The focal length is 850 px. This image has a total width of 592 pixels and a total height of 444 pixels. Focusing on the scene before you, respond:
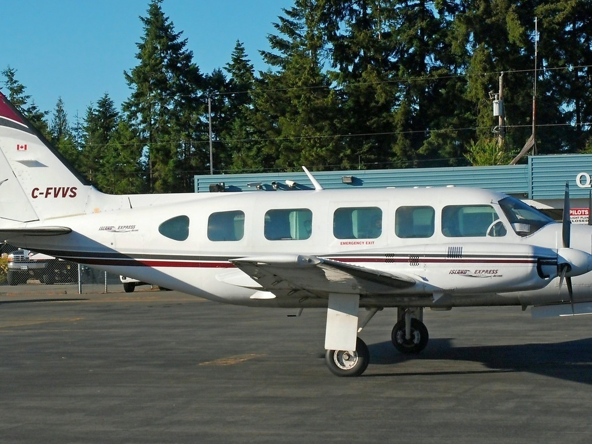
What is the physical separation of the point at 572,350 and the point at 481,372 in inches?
105

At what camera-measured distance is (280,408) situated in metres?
9.82

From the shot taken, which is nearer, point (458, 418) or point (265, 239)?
point (458, 418)

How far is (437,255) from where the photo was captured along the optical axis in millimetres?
11268

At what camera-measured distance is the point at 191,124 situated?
70.9 meters

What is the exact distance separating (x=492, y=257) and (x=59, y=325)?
13.0m

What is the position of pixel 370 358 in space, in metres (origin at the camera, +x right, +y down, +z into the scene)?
(1.14, 2.11, 13.00)

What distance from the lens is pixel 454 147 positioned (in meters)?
54.8

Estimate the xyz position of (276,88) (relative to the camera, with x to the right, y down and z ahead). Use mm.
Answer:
(-1351, -9448, 60109)

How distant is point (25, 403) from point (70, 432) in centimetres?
198

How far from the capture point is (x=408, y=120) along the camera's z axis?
185ft

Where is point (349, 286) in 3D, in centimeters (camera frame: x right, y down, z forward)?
(71, 86, 1129)

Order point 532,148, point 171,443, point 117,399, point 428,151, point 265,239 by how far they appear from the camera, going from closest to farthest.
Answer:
point 171,443 < point 117,399 < point 265,239 < point 532,148 < point 428,151

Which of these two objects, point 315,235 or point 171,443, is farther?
point 315,235

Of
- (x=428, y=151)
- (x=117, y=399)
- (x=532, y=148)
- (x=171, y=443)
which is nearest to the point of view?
(x=171, y=443)

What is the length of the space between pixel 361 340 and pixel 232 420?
127 inches

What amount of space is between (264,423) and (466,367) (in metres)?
4.47

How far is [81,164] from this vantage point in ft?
260

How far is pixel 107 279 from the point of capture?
3815 cm

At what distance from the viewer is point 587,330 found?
54.2 feet

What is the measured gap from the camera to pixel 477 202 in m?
12.0

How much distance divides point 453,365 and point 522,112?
140 ft
